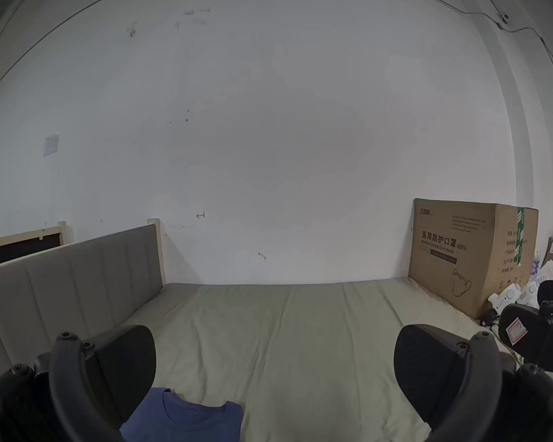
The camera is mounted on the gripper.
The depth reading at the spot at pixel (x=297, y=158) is 112 cm.
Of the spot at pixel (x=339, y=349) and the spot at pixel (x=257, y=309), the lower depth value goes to the spot at pixel (x=339, y=349).
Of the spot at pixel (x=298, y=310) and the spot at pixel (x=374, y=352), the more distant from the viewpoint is the spot at pixel (x=298, y=310).
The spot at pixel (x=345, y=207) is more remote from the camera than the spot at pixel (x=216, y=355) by 59 cm.
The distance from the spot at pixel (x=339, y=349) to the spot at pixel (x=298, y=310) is 30 cm.
